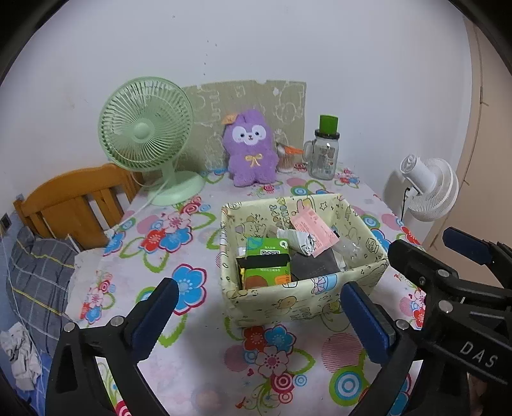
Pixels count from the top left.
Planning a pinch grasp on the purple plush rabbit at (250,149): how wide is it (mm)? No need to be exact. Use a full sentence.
The span of the purple plush rabbit at (250,149) from edge to edge is 132 mm.
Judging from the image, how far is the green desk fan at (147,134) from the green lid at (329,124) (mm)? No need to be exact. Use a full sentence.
The real-world distance between the green desk fan at (147,134) and the green lid at (329,124) is approximately 441 mm.
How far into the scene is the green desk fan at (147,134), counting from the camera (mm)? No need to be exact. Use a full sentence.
In camera coordinates, the green desk fan at (147,134) has a depth of 317 mm.
